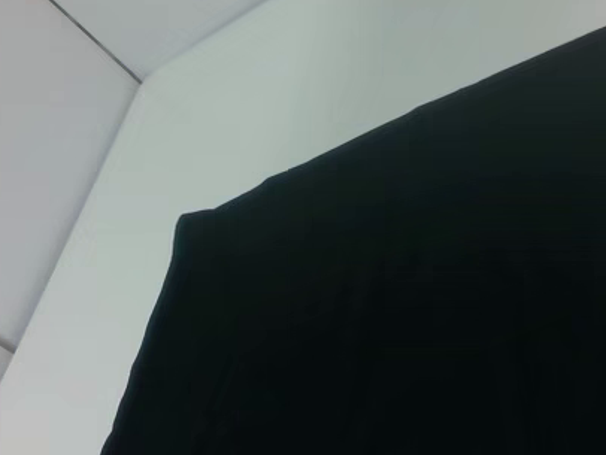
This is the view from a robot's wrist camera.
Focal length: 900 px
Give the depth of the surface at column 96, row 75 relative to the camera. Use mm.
Its depth is about 1083 millimeters.
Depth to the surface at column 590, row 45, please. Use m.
Estimated at 0.580 meters.
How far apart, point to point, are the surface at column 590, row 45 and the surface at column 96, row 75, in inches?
About 26.1 inches.
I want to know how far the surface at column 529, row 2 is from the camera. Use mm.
The depth is 659 millimeters.
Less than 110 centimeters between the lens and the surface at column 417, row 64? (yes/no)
yes
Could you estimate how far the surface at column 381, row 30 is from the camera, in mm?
The camera is 786 millimeters from the surface at column 381, row 30.
